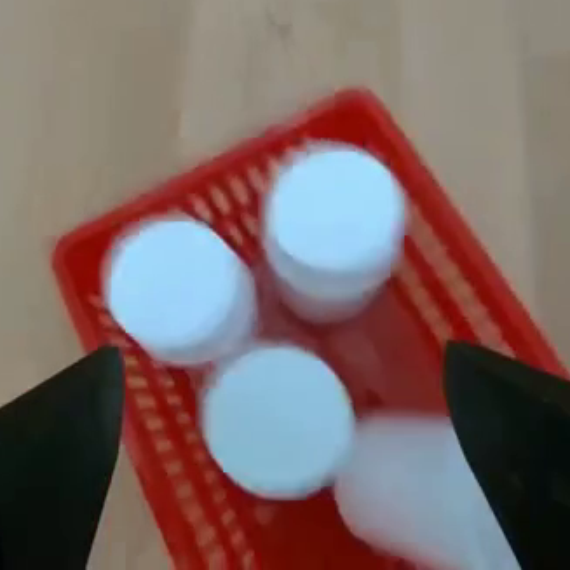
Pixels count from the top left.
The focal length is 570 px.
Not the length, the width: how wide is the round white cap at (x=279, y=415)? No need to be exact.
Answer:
35 mm
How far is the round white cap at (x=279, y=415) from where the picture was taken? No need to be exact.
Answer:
133 mm
